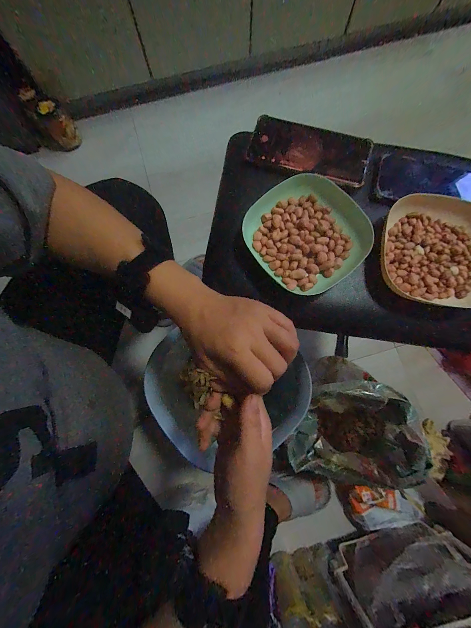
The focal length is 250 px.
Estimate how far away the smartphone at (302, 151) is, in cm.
33.9
